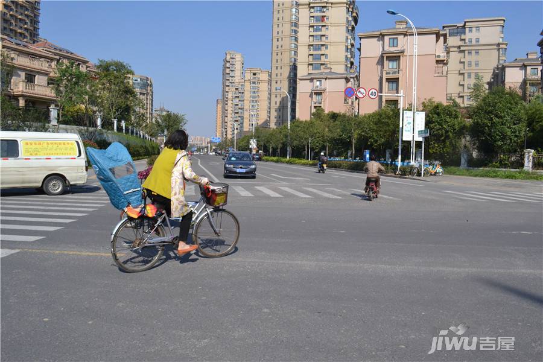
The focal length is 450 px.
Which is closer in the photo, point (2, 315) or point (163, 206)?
point (2, 315)

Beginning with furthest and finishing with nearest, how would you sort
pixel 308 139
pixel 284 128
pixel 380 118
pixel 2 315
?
pixel 284 128, pixel 308 139, pixel 380 118, pixel 2 315

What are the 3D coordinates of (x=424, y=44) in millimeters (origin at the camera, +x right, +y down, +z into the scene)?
(22193, -19742, 64750)

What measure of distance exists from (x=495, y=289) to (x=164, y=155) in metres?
4.48

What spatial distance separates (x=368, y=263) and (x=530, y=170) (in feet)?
102

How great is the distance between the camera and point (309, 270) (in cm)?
611

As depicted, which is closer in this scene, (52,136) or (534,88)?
(52,136)

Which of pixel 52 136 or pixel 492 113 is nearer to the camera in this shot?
pixel 52 136

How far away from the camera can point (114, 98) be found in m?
48.4

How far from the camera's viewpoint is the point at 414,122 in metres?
33.9

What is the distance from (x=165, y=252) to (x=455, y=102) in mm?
37555

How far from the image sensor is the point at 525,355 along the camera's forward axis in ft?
12.1

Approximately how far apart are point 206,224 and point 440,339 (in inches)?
142

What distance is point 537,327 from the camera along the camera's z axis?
13.9ft

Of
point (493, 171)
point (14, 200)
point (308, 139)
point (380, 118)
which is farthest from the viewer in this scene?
point (308, 139)

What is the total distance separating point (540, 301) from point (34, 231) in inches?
328

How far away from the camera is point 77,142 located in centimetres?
1600

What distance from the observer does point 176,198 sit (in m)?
5.96

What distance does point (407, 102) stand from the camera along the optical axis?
6228 centimetres

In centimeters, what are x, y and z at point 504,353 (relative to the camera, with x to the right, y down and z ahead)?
(195, 144, 373)

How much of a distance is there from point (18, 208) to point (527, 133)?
36212 millimetres

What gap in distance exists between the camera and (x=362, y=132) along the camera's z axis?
43.6 metres

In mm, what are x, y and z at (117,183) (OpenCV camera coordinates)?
(-2139, 38, 6191)
